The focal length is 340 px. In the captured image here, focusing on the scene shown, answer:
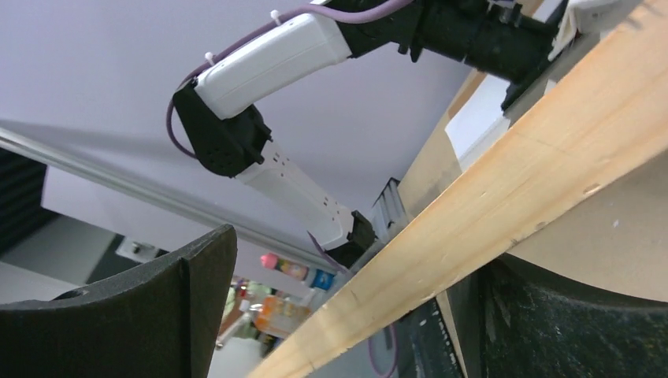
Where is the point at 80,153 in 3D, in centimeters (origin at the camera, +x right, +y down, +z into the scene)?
(-65.1, -10.4, 84.8)

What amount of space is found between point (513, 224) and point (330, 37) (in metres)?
0.298

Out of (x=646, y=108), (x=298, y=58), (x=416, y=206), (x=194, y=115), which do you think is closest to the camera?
(x=646, y=108)

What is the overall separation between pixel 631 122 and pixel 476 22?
0.937 feet

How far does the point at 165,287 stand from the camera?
0.287 feet

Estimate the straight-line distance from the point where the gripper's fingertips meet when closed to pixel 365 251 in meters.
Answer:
0.430

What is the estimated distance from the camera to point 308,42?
0.334 m

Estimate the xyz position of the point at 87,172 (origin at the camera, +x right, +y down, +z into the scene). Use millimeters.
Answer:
(-636, -57, 849)

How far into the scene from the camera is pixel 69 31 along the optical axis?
70.8cm

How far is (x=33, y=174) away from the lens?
295.6 cm

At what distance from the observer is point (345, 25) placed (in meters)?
0.318

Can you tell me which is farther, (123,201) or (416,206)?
(123,201)

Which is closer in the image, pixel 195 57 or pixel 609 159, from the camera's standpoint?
pixel 609 159

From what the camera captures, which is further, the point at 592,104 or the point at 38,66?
the point at 38,66

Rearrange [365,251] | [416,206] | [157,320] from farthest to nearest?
1. [416,206]
2. [365,251]
3. [157,320]

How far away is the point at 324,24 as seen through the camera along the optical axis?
0.320 meters

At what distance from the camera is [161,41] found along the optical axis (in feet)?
2.335

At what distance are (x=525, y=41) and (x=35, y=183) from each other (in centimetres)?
393.3

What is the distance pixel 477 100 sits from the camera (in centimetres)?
62.1

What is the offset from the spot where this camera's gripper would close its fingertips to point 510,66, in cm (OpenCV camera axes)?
(15.7, -13.2, 16.0)

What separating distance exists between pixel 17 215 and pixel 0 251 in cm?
46.1

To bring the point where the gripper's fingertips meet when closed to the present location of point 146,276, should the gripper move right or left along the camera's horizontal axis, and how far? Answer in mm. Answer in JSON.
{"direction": "left", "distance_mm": 48}

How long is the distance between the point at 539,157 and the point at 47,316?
96 millimetres

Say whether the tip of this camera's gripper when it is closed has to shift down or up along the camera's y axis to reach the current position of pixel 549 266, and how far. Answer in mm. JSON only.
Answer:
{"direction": "down", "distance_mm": 59}

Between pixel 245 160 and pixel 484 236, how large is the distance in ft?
1.268

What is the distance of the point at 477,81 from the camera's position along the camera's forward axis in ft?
2.129

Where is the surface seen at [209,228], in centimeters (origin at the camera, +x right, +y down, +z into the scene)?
(-38.7, 10.0, 100.6)
